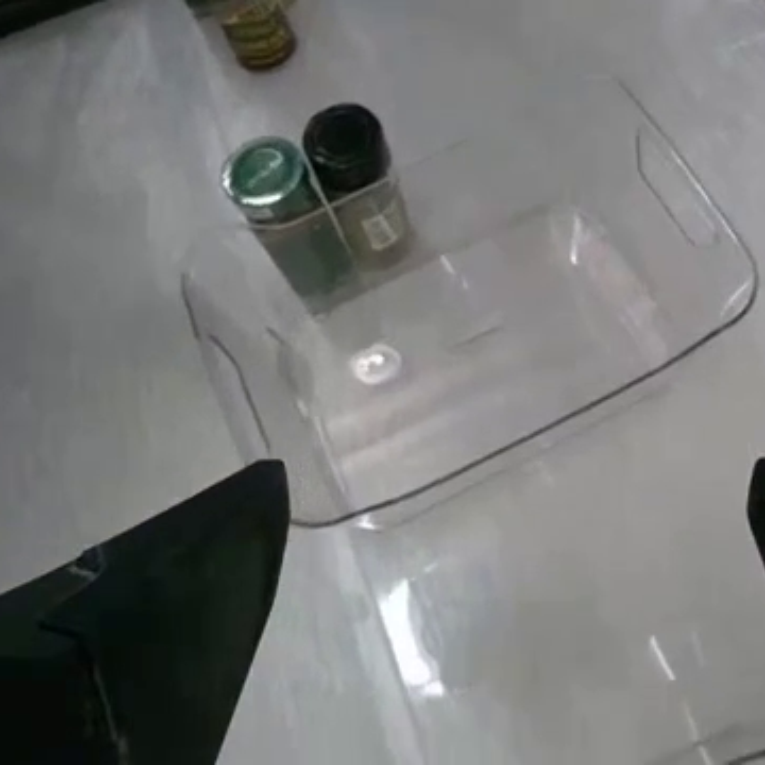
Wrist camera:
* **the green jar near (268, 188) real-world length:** 10.4cm
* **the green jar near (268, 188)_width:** 3.8cm
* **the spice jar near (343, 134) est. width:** 3.5cm
